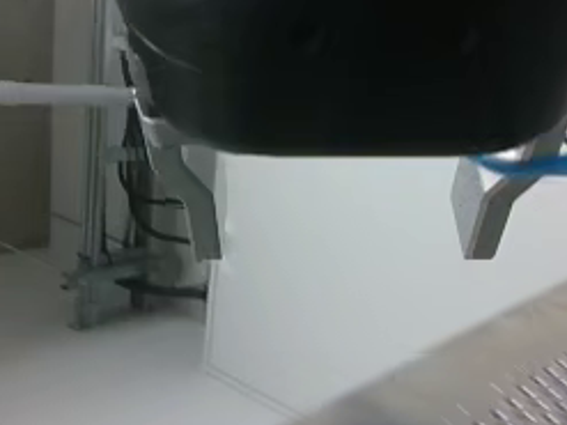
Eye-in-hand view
Prompt: For this image, determine the depth of pixel (171,414). Answer in m. Leave out the unit.
Response: 1.60

Prompt: Pixel (301,292) is how far from the camera? Answer in m. Leave out the unit.
Response: 1.58

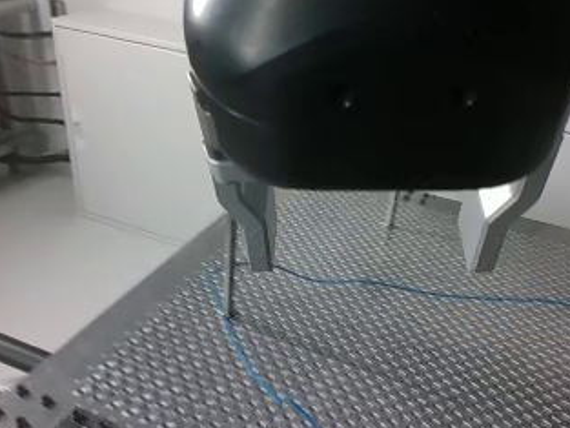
Prompt: For this image, determine the depth of pixel (148,214). Answer in m. Leave out the unit.
Response: 1.99

Prompt: The upright post at (232,270) is how far from the camera? Answer in m. Leave out the unit.
Response: 0.65

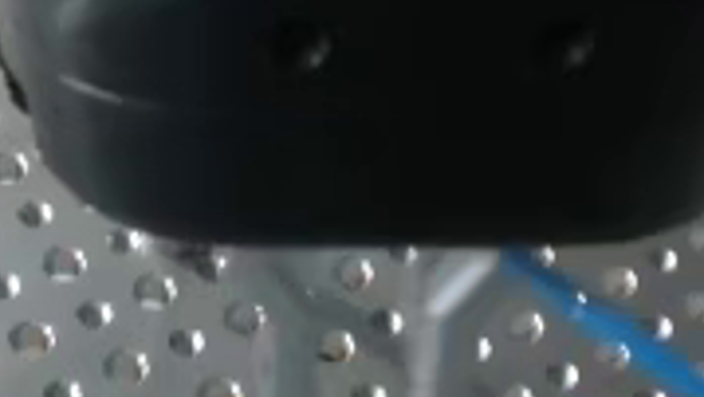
Prompt: For this image, determine the depth of pixel (163,391). Answer in m. Leave out the unit.
Response: 0.24

Prompt: Pixel (548,340) is how far from the camera? Answer in m. Leave out the unit.
Response: 0.27

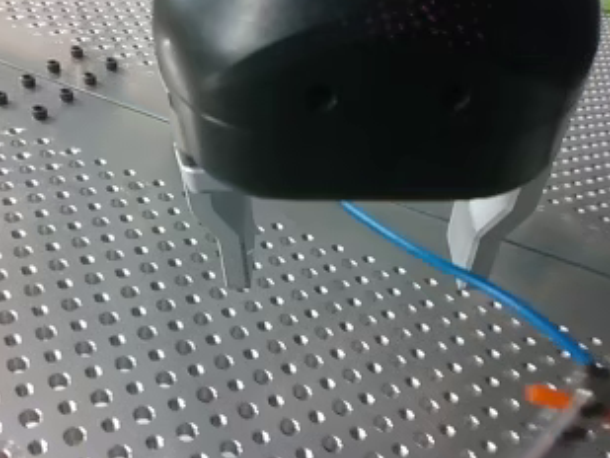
Prompt: For this image, determine the depth of pixel (174,360). Answer in m. Leave out the unit.
Response: 0.28

Prompt: Pixel (99,121) is how far from the camera? Answer in m. Leave out the unit.
Response: 0.42

